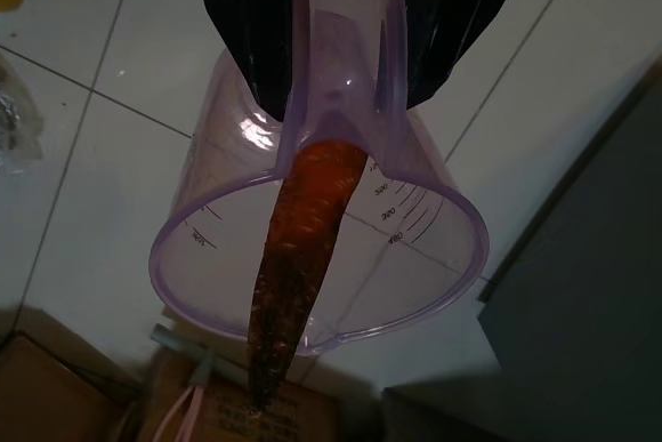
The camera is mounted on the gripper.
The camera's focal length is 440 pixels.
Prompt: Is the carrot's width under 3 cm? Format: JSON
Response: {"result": true}

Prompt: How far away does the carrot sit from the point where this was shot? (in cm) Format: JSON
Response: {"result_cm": 9.6}

